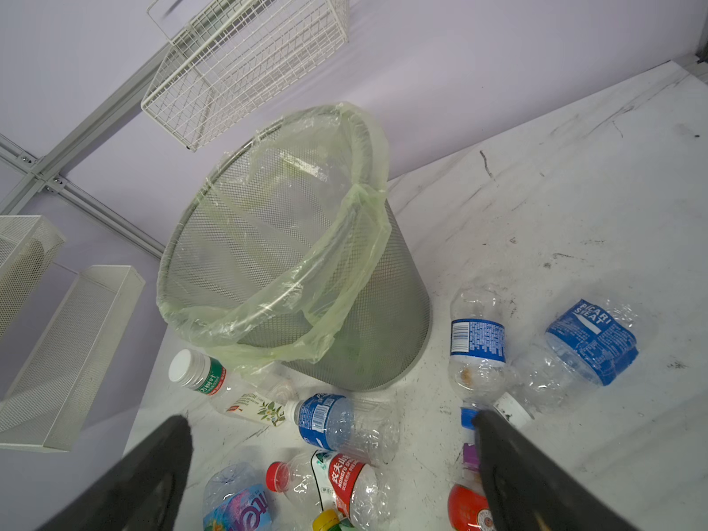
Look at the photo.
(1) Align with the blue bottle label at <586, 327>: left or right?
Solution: Right
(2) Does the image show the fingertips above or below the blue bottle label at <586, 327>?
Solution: Below
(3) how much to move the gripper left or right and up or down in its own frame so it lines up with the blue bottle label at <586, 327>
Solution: Right: 25.4 cm / down: 10.1 cm
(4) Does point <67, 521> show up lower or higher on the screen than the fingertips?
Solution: Lower
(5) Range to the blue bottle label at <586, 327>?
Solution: 29.1 cm
